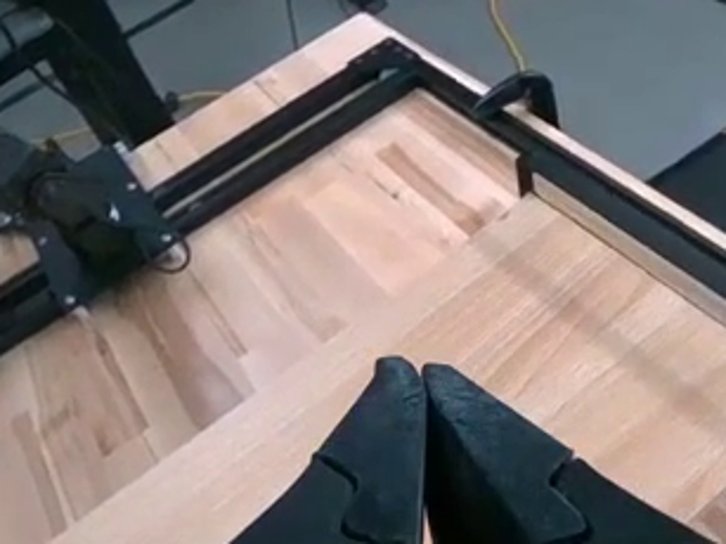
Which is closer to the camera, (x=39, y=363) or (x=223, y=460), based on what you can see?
(x=223, y=460)

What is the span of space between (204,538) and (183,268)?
0.384 metres

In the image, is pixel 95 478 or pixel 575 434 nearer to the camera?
pixel 575 434

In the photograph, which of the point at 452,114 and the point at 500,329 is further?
the point at 452,114

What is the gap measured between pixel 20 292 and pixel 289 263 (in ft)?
0.911

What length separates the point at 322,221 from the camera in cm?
72.2

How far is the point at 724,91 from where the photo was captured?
1.976 meters

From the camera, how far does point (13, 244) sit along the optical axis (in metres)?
0.826

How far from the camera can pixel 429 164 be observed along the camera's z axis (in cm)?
73.5

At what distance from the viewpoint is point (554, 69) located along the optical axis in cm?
220.6

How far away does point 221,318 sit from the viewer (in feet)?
2.226

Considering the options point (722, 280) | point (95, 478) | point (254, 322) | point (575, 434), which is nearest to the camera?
point (575, 434)

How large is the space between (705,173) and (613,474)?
1.633 m

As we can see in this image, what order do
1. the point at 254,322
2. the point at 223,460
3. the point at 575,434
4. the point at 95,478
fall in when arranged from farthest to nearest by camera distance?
the point at 254,322
the point at 95,478
the point at 223,460
the point at 575,434

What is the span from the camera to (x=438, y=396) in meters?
0.092

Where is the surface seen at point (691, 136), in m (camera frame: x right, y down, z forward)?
(0.826, -0.343, 1.909)

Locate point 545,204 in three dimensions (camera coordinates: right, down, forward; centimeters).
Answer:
(11.0, -4.1, 46.1)

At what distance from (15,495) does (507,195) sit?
485 millimetres

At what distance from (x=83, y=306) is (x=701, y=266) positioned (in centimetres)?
54.3

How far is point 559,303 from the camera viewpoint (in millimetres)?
416

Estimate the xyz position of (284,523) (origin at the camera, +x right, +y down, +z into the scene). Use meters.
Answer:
(-0.006, 0.020, 0.062)

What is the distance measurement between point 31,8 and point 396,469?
1146 mm

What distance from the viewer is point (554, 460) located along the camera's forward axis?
2.93 inches
